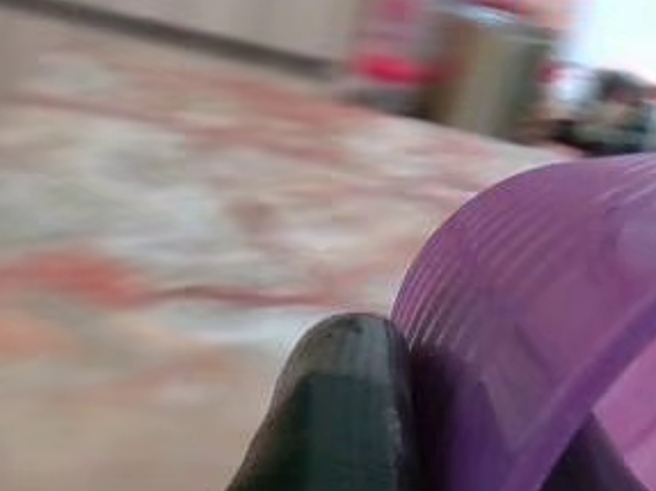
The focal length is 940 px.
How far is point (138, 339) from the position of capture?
1.339 feet

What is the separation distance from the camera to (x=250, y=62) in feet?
3.00

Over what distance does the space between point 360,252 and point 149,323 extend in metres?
0.16

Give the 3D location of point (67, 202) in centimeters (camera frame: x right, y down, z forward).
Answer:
(-14.2, -2.4, 50.8)

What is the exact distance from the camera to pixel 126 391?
0.37 metres

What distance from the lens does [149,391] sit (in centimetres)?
37.7

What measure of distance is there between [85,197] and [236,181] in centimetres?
11.2

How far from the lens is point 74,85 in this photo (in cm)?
70.9

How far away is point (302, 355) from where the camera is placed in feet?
0.28

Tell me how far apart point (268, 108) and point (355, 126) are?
0.07 metres

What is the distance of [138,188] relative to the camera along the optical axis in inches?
21.47

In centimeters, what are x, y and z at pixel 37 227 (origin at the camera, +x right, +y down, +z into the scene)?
(-14.8, -0.9, 47.5)

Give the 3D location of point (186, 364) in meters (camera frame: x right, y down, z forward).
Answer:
(-0.061, 0.051, 0.399)

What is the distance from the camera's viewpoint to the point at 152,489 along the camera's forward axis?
327 mm

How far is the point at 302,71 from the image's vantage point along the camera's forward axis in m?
0.92
